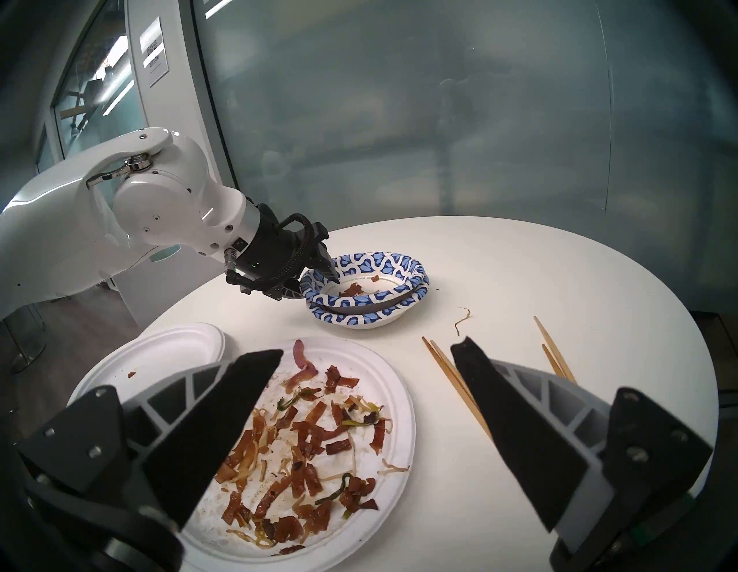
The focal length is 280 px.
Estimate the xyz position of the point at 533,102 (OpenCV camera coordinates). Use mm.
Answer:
(413, -434, 611)

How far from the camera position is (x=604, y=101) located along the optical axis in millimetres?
518

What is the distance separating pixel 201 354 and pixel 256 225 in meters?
0.234

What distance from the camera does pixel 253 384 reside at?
0.296 feet

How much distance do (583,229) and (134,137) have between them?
3.035ft

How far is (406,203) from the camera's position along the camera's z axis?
91.9 centimetres

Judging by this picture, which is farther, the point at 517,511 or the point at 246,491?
the point at 246,491

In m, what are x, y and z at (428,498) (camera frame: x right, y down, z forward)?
(0.048, 0.163, 0.188)

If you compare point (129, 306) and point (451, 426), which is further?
point (129, 306)

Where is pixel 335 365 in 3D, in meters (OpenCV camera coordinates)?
(-0.034, 0.100, 0.323)

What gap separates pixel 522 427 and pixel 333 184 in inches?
40.54

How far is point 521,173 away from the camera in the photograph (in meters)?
0.711

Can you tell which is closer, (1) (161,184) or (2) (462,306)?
(1) (161,184)

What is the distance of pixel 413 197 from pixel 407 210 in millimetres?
50

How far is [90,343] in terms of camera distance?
2.151 meters

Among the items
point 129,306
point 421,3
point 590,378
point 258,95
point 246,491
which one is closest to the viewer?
point 246,491

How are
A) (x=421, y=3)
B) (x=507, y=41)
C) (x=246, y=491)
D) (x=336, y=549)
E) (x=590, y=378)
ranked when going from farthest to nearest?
(x=421, y=3) > (x=507, y=41) > (x=590, y=378) > (x=246, y=491) > (x=336, y=549)

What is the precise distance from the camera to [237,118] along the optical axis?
3.439ft

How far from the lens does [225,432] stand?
2.99 inches

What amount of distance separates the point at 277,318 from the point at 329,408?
223 millimetres

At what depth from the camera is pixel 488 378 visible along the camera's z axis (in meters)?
0.083

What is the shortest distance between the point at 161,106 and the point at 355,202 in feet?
3.508

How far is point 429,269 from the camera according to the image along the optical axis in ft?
1.684
